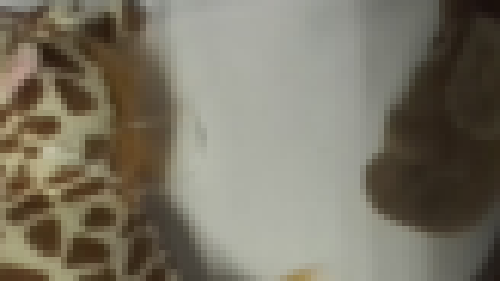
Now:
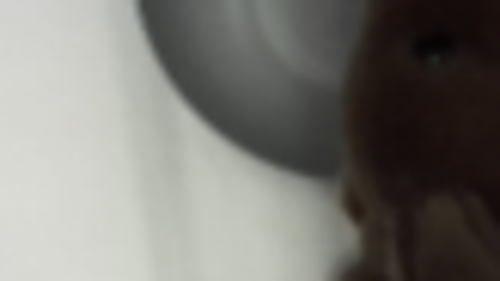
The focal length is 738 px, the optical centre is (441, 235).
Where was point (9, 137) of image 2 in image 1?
out of view
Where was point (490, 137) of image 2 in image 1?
moved
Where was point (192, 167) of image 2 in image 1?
out of view
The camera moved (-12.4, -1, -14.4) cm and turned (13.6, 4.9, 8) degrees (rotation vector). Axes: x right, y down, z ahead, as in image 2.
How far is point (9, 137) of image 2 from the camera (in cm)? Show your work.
Same point in image 1: out of view, so can't triangulate
Depth by eye ≈ 37.1 cm
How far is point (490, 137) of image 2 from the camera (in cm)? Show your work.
Same point in image 1: it moved, so can't triangulate
Depth by eye ≈ 12.0 cm
